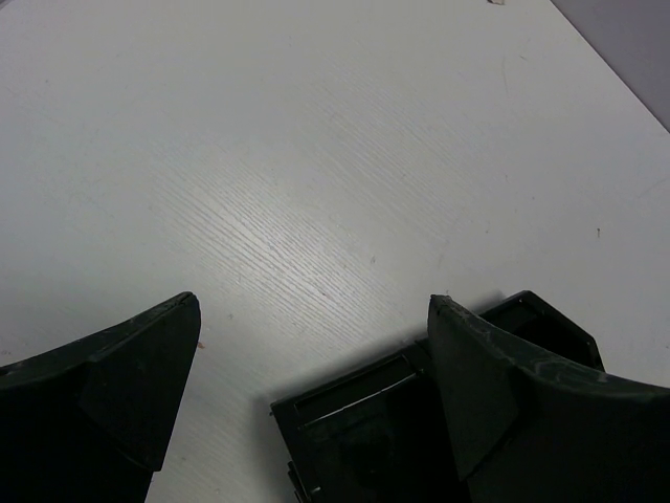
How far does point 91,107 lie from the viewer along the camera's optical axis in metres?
0.29

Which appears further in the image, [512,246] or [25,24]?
[512,246]

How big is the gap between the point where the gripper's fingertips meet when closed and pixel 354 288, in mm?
192

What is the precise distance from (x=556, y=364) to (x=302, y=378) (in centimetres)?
25.5

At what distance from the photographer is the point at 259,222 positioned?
321 mm

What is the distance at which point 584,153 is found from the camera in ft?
1.42

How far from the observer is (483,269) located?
1.244ft

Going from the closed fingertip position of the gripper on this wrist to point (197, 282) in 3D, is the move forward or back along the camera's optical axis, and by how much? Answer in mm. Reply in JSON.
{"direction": "forward", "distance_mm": 153}

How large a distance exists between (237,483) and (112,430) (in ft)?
0.80

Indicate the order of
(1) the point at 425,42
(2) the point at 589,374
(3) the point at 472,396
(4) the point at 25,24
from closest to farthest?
(2) the point at 589,374 < (3) the point at 472,396 < (4) the point at 25,24 < (1) the point at 425,42

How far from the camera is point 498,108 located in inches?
15.84

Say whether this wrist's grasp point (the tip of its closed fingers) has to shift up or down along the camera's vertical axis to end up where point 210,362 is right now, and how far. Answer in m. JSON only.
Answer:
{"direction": "down", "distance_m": 0.061}

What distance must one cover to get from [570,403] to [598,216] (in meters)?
0.45

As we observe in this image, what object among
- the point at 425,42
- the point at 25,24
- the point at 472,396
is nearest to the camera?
the point at 472,396

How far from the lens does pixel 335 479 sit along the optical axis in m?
0.32

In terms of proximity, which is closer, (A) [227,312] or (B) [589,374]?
(B) [589,374]

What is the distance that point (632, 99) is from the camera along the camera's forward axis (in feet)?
1.51

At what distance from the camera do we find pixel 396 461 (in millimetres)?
333

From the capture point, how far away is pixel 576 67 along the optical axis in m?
0.44

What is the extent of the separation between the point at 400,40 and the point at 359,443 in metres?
0.35

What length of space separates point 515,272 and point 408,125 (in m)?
0.17

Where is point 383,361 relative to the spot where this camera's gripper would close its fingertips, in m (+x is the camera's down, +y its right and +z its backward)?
(0.062, 0.047, -0.156)

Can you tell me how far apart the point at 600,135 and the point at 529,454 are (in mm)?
479

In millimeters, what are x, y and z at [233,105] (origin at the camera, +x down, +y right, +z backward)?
(-119, -74, -324)

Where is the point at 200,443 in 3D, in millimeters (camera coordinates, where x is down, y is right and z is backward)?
(135, -91, -292)

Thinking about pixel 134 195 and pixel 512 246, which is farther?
pixel 512 246

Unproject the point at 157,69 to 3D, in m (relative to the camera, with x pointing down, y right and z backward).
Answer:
(-0.141, -0.128, -0.309)
